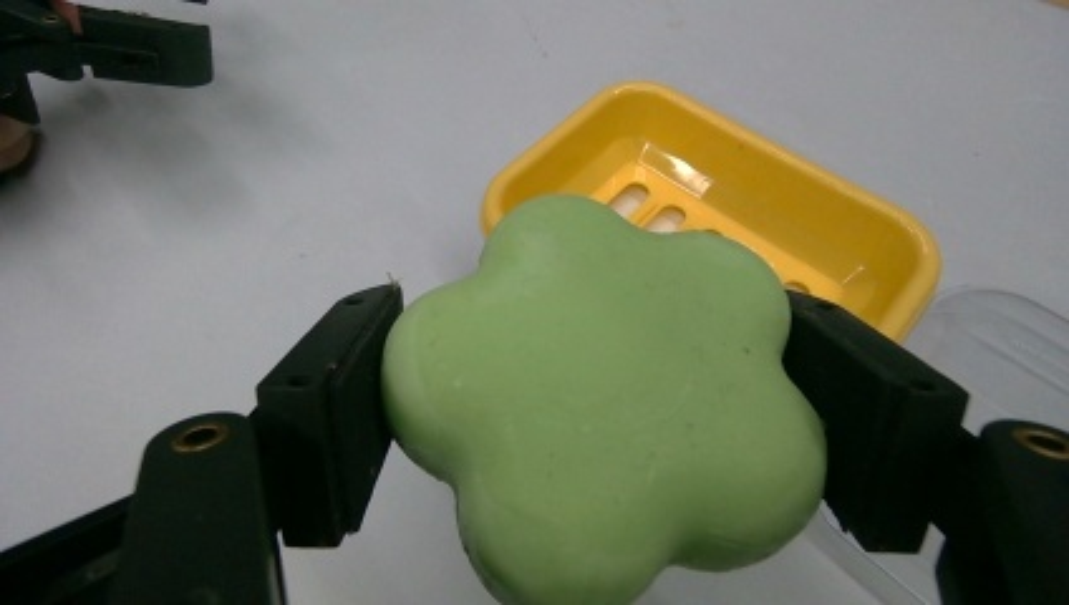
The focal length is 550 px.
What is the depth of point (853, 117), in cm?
24.2
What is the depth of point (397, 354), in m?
0.074
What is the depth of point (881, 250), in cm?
17.5
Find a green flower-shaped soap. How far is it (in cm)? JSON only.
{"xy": [596, 402], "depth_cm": 6.9}
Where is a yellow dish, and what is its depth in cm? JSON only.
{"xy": [644, 152], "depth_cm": 21.9}
